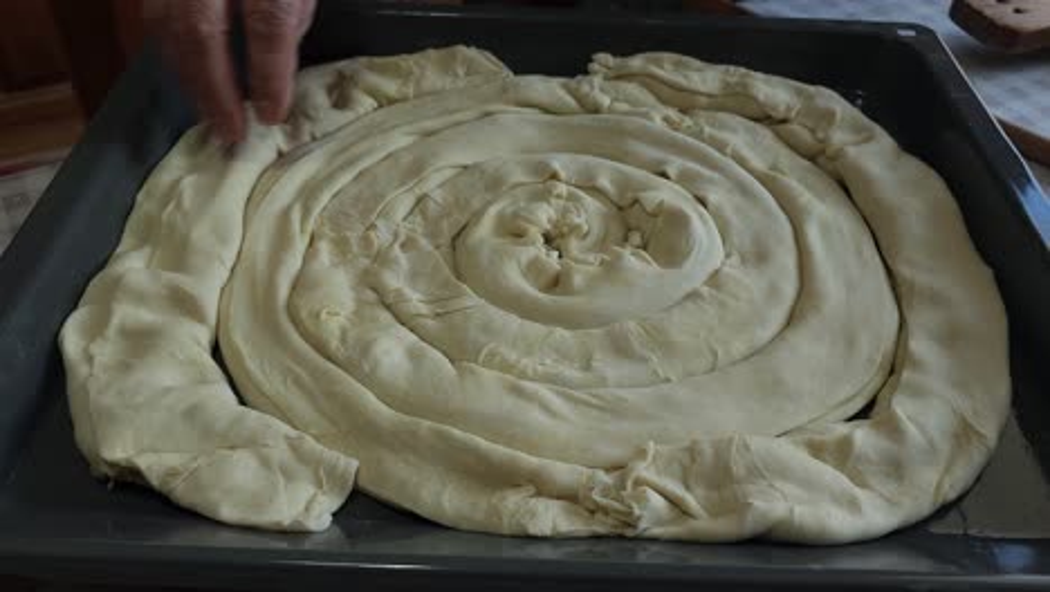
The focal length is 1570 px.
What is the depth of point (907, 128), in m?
0.782
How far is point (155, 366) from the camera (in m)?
0.618
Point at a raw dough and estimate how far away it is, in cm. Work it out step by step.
Position in the image: (546, 310)
Edge pixels: (81, 303), (1004, 317)
Span in pixels = √((1004 − 81)² + (317 − 303)²) = 923 px
True span ≈ 38.0 cm
Depth = focal length × true span ÷ span in pixels = 1570 × 38.0 ÷ 923 = 64.6 cm
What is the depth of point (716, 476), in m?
0.582
